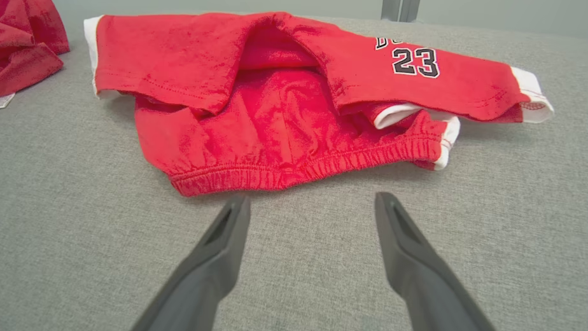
If I'm looking through this camera, how far away is the spot at (455, 108)? I need it in cm. Approx. 22 cm.
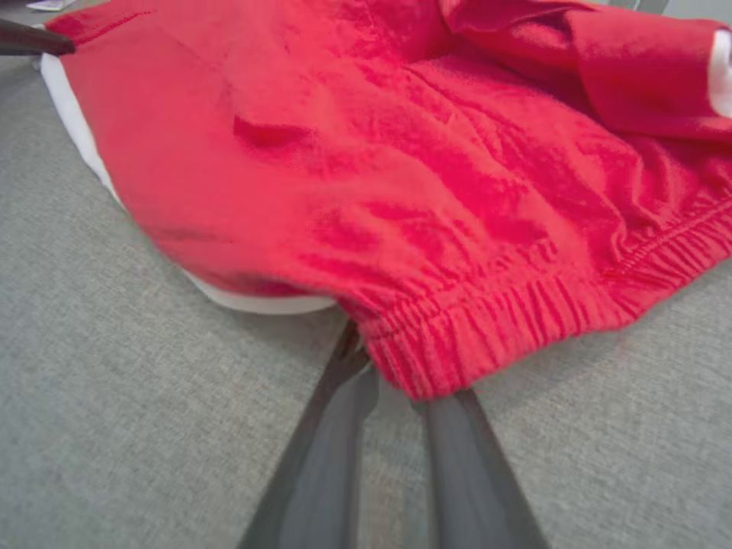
If I'm looking through this camera, how far away is the spot at (65, 326)? I need it in cm. Approx. 13 cm.
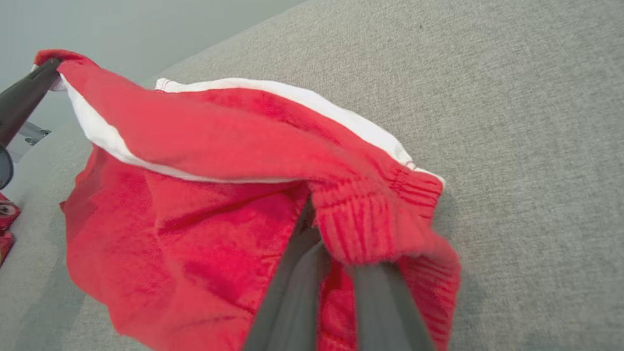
If I'm looking through this camera, how far away is the spot at (0, 12)? I need it in cm. Approx. 61 cm.
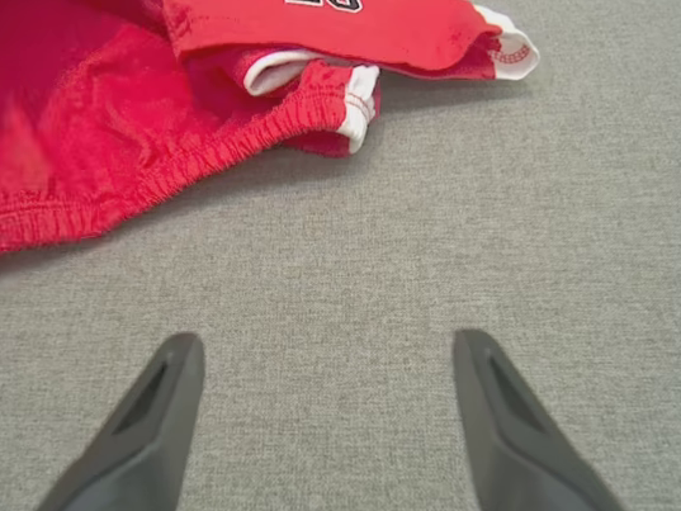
If I'm looking through this camera, how far away is the spot at (620, 335)? I need it in cm. Approx. 21 cm.
